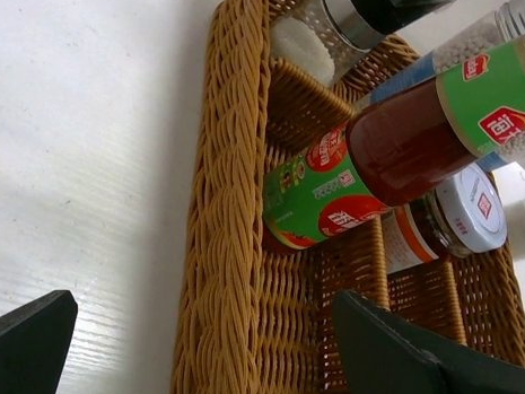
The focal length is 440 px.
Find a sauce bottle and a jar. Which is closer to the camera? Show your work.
Sauce bottle: pixel (379, 160), depth ~ 20.5 cm
Jar: pixel (457, 219), depth ~ 25.1 cm
Compare the depths: 20.5 < 25.1
Closer to the camera: sauce bottle
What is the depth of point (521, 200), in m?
0.642
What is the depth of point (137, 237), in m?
0.235
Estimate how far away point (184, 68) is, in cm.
29.7
